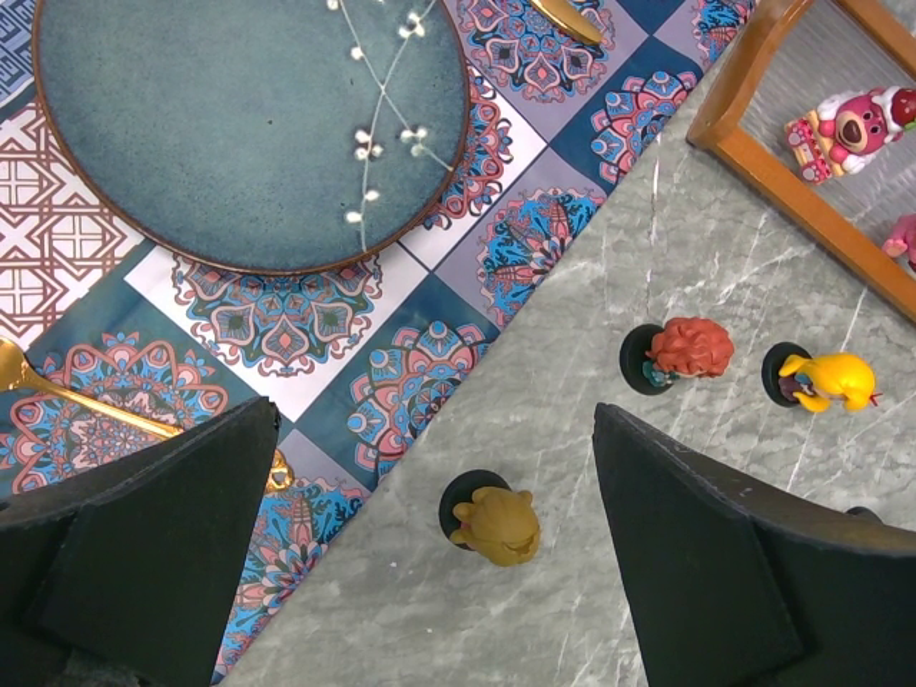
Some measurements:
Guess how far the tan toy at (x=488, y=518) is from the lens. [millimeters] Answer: 285 mm
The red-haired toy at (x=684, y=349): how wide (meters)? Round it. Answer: 0.03 m
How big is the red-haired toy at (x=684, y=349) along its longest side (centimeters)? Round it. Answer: 7 cm
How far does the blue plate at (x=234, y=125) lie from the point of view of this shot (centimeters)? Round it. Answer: 30 cm
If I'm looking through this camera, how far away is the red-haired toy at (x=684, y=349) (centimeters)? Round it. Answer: 32 cm
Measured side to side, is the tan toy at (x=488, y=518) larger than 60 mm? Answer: no
